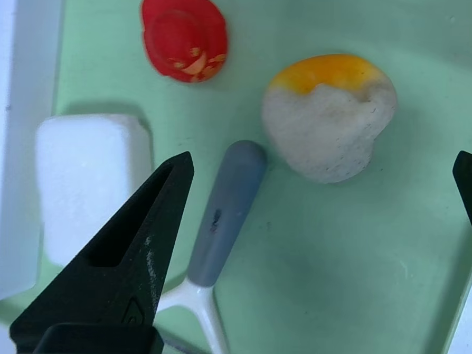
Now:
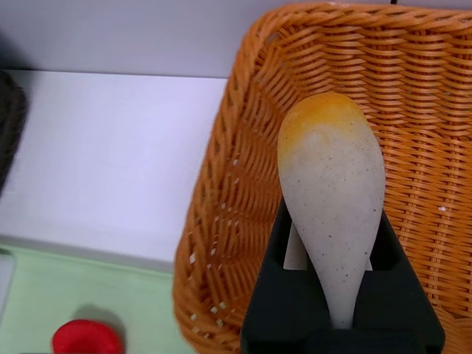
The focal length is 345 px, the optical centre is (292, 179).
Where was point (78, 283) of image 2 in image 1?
out of view
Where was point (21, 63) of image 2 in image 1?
out of view
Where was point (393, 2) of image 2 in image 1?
out of view
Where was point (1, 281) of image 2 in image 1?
out of view
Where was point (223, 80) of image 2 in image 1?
out of view
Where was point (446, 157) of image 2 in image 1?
out of view
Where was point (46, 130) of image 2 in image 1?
out of view
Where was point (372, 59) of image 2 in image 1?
out of view
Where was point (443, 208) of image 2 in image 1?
out of view
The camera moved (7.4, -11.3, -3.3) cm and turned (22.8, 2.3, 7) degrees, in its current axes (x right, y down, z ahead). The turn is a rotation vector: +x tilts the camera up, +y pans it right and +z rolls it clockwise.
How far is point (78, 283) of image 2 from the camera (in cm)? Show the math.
Match in image 1: out of view, so can't triangulate
Depth ≈ 26.9 cm
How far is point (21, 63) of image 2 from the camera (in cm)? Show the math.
Match in image 1: out of view, so can't triangulate
Depth ≈ 33.3 cm
